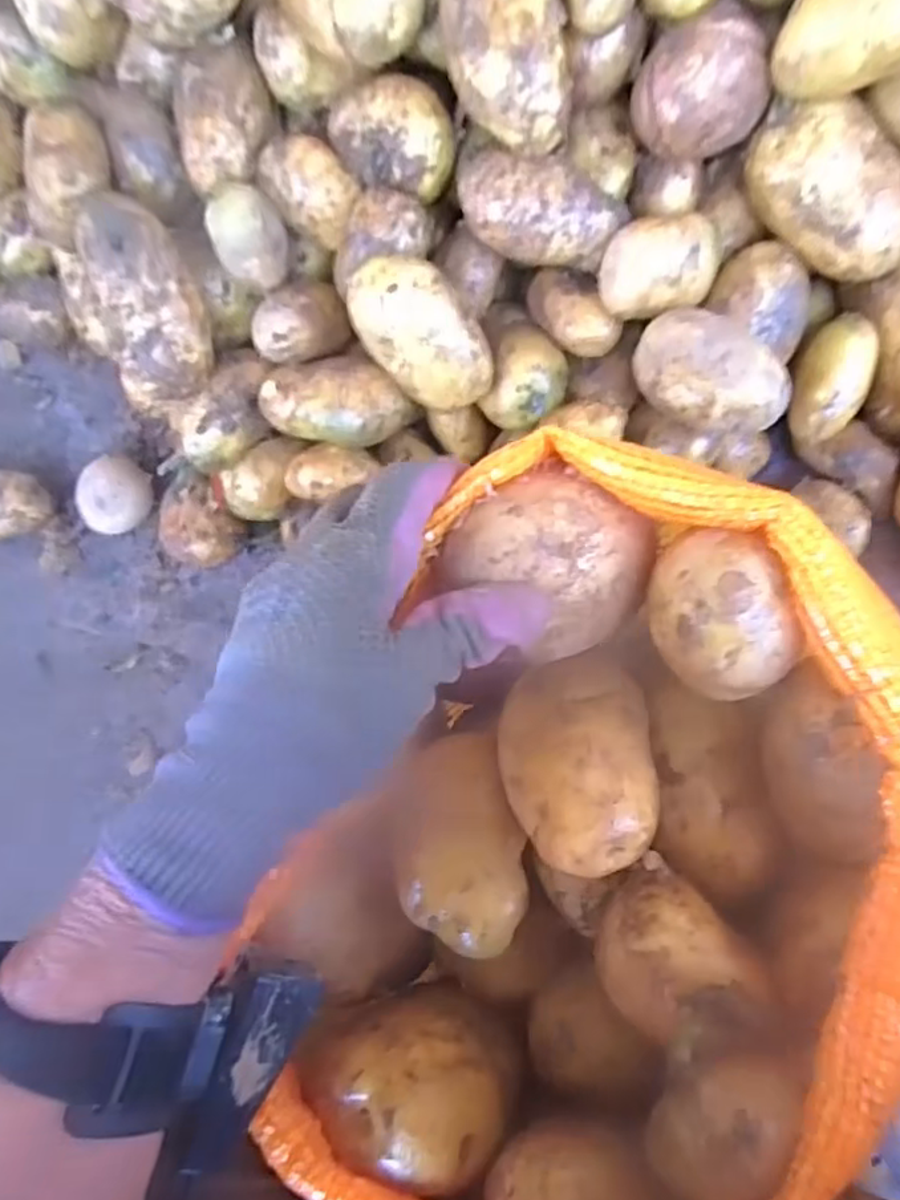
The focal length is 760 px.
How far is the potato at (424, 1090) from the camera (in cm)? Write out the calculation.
Edge pixels: (298, 1070), (524, 1068)
Physical size ≈ 9.4 cm
Apparent size = √((524 − 298)² + (1070 − 1068)²) = 226 px
Depth = focal length × physical size ÷ apparent size = 760 × 9.4 ÷ 226 = 31.6 cm
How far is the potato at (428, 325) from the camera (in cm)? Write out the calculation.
Edge pixels: (367, 261), (471, 406)
Physical size ≈ 12.6 cm
Apparent size = √((471 − 367)² + (406 − 261)²) = 178 px
Depth = focal length × physical size ÷ apparent size = 760 × 12.6 ÷ 178 = 53.8 cm
